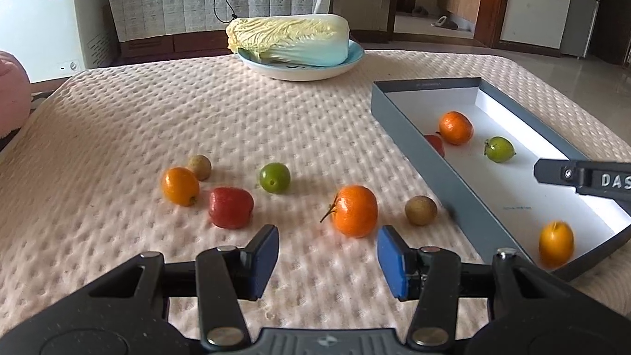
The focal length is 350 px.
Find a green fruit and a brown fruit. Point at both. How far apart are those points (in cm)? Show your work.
Green fruit: at (274, 177), depth: about 28.9 cm
Brown fruit: at (420, 211), depth: about 26.6 cm
Difference in the image plane: about 12.1 cm
Depth difference = 28.9 - 26.6 = 2.3 cm
Straight-line distance = sqrt(difference in the image plane^2 + depth difference^2) = sqrt(12.1^2 + 2.3^2) = 12.3 cm
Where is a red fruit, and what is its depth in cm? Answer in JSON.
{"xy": [230, 207], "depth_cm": 24.9}
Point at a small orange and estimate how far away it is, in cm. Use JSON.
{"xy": [556, 243], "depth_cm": 21.5}
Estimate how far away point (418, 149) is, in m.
0.325
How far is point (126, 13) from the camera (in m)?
1.513
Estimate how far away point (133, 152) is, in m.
0.333
